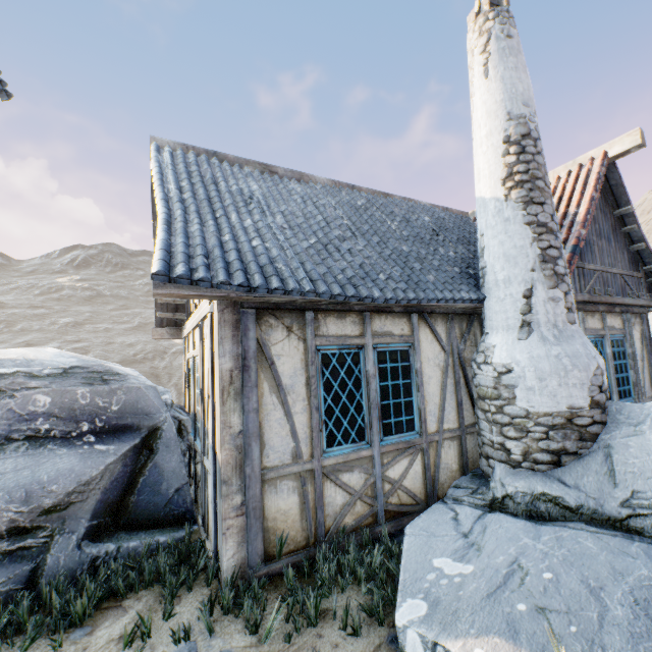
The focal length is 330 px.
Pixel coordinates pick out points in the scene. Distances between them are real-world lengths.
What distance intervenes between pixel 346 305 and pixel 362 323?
0.35m

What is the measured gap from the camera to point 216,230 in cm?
385

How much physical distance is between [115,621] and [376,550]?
2556 mm

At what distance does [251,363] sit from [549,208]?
4685 mm

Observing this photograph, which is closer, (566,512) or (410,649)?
(410,649)

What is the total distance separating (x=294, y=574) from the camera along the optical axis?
3.30 metres

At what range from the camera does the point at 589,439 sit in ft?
13.1

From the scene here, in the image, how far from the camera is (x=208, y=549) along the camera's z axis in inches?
150

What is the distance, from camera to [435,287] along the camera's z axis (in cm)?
471

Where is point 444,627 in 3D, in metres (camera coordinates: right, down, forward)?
(0.88, 2.23, 2.42)

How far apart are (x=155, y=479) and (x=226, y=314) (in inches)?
111

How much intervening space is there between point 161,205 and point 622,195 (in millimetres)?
8416

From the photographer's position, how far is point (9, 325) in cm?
4441

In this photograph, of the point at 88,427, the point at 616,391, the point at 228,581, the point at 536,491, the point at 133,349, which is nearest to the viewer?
the point at 228,581

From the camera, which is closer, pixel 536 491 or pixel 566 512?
pixel 566 512

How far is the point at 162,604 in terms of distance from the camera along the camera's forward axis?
320cm

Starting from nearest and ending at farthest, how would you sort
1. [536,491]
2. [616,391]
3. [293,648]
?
1. [293,648]
2. [536,491]
3. [616,391]

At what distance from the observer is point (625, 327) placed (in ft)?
21.9

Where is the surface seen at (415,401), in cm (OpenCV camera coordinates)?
(128, 109, 470)

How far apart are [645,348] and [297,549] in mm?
8235

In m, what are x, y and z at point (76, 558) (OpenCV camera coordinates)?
(-2.78, 2.60, 3.64)

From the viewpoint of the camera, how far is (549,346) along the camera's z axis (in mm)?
4273
